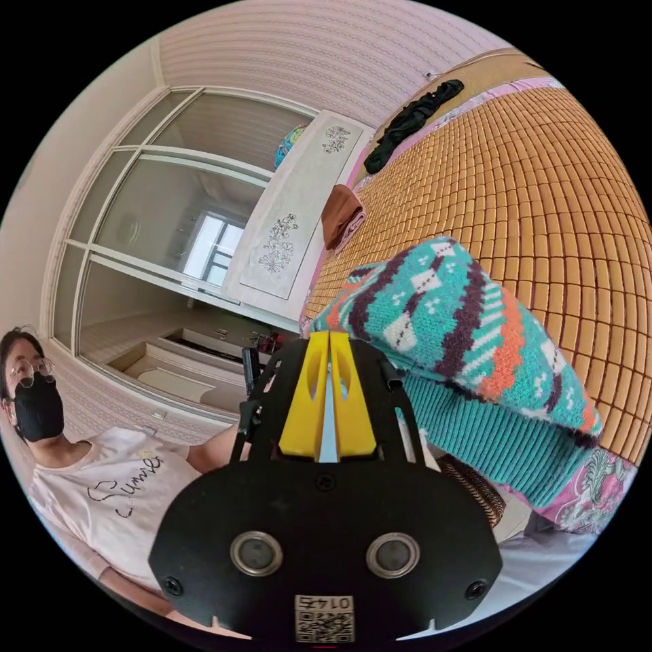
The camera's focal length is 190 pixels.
[INFO] distance camera to the spot at pixel (x=273, y=280) (centimeters): 116
[INFO] the spot at pixel (x=240, y=276) distance from lens (centimeters): 111
[INFO] the spot at pixel (x=276, y=259) vs the spot at pixel (x=352, y=229) farther: spot at pixel (x=276, y=259)
[INFO] the spot at pixel (x=280, y=189) → the spot at pixel (x=273, y=280) length (centimeters): 63
[INFO] viewer distance to the spot at pixel (x=168, y=279) (centimeters): 103
[INFO] deeper of the spot at pixel (x=283, y=420) and the spot at pixel (x=280, y=189): spot at pixel (x=280, y=189)
[INFO] d(the spot at pixel (x=276, y=259), the spot at pixel (x=352, y=229)) (centimeters): 57
